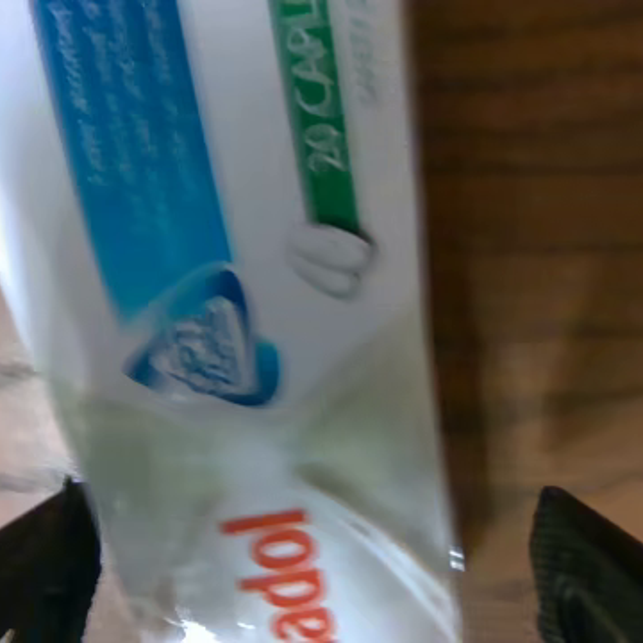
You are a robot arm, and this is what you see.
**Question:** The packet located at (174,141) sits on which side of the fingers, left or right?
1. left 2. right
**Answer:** 1.

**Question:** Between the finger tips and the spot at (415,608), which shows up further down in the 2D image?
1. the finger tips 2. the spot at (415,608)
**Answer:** 2.

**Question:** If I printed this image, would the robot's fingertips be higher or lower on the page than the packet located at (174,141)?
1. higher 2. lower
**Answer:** 2.

